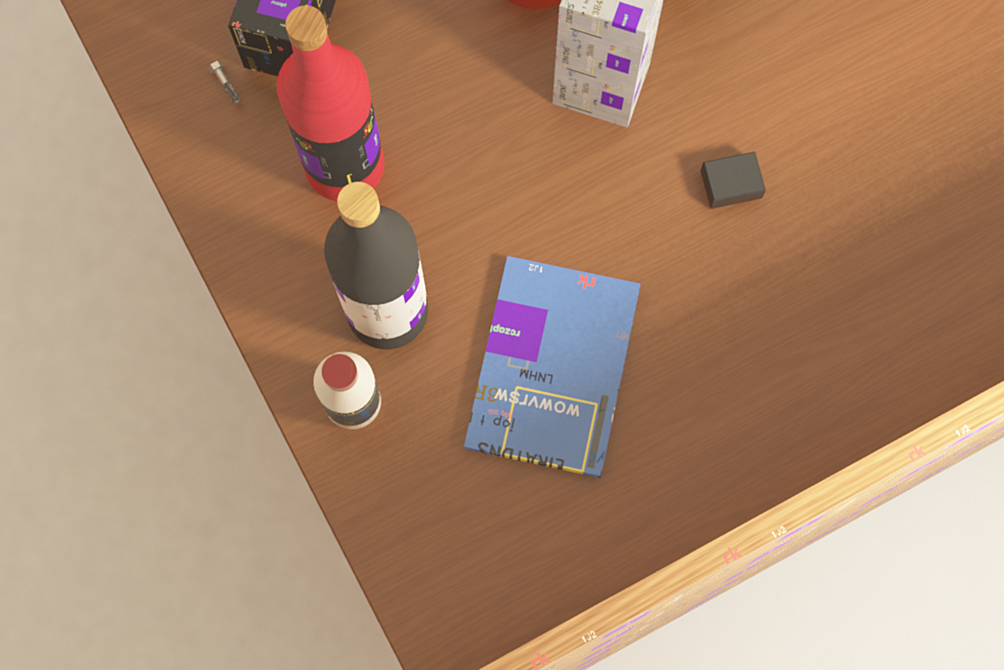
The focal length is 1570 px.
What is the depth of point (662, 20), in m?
1.53
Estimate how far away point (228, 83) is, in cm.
150.8
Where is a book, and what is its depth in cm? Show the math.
Position in the image: (552, 367)
Edges: (532, 463), (573, 270)
Size in the image = sqrt((573 - 532)**2 + (463 - 270)**2) = 197 px
Physical size ~ 18.5 cm
Depth = focal length * physical size / size in the image = 1570 * 18.5 / 197 = 147.4 cm
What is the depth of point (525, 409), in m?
1.42
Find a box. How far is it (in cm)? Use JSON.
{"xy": [604, 56], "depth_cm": 137.3}
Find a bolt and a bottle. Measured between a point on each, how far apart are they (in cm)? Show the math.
Bolt: at (224, 81), depth ~ 150.7 cm
Bottle: at (347, 390), depth ~ 133.3 cm
Offset across the image ~ 32.0 cm
Depth offset = 150.7 - 133.3 = 17.4 cm
Distance = sqrt(offset across the image**2 + depth offset**2) = sqrt(32.0**2 + 17.4**2) = 36.4 cm
